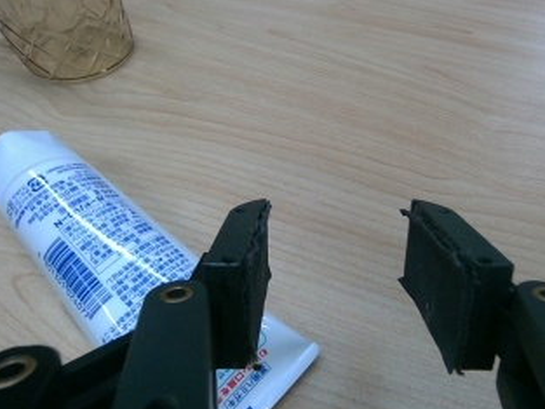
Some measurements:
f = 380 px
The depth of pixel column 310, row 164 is 20.1 cm.
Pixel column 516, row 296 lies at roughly 6.5 cm from the camera.
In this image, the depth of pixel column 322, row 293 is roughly 15.8 cm.
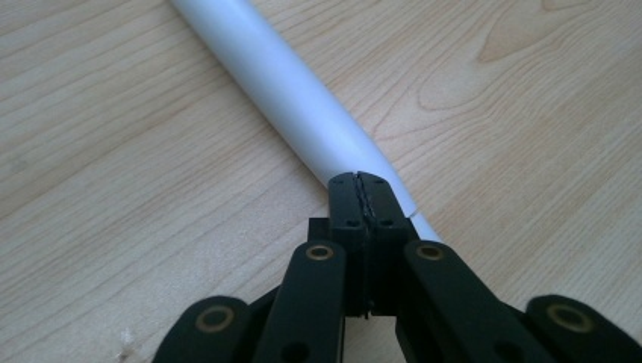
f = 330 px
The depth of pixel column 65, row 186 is 12.0 cm.
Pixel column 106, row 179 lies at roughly 12.2 cm from the camera.
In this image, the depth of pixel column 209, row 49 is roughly 14.5 cm.
